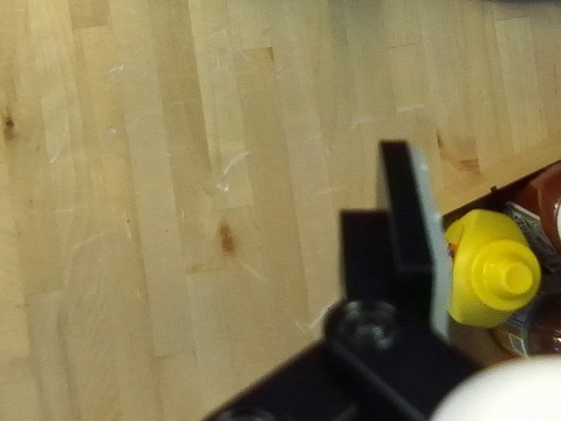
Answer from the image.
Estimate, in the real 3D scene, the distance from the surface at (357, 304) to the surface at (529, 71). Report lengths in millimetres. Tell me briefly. Around 532 mm, point to point.
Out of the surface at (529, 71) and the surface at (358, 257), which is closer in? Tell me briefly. Closer: the surface at (358, 257)
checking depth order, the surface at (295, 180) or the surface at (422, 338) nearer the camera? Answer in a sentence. It's the surface at (422, 338).
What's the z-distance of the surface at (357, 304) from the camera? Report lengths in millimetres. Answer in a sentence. It's roughly 121 mm from the lens.
